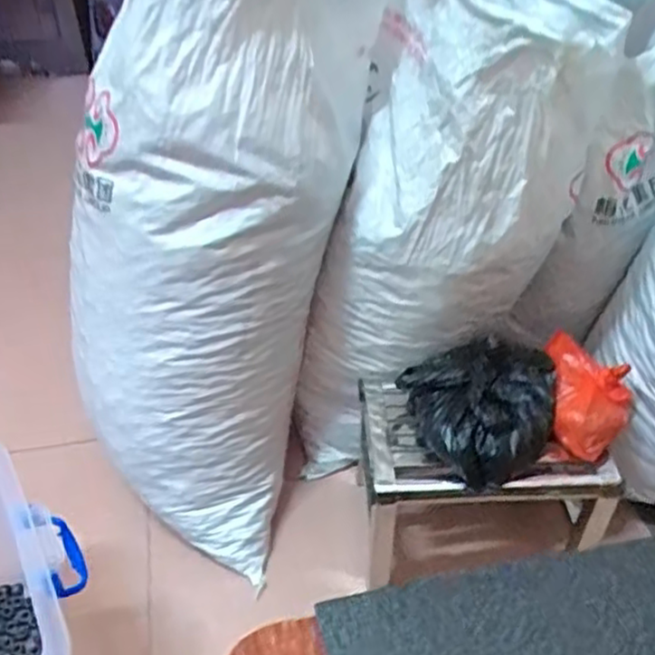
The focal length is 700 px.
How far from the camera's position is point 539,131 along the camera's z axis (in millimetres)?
685

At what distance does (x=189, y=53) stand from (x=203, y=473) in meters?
0.51

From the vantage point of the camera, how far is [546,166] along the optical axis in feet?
2.37

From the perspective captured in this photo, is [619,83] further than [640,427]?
No

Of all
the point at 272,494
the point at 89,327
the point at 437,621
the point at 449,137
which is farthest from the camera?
the point at 272,494

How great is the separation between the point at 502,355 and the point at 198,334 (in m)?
0.36

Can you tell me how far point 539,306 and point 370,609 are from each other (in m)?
0.81

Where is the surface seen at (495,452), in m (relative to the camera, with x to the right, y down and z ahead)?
(0.188, 0.140, 0.785)

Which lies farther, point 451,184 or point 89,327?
point 89,327

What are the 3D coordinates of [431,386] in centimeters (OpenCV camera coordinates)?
(12.6, 7.2, 85.5)

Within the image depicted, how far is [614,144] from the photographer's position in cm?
83.0

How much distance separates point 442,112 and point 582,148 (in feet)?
0.54

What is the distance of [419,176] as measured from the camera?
30.93 inches

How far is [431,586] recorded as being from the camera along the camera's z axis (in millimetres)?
340

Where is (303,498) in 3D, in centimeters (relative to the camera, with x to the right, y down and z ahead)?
(-3.5, 25.2, 103.6)

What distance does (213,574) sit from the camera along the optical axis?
0.95 meters

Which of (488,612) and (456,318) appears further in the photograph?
(456,318)

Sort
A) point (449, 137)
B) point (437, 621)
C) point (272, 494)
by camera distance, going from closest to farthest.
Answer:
point (437, 621) < point (449, 137) < point (272, 494)

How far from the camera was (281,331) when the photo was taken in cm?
87.5

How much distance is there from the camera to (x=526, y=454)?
2.633 feet

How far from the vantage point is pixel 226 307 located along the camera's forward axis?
31.71 inches

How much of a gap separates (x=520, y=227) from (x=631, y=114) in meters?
0.19

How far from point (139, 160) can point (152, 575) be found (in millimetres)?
555
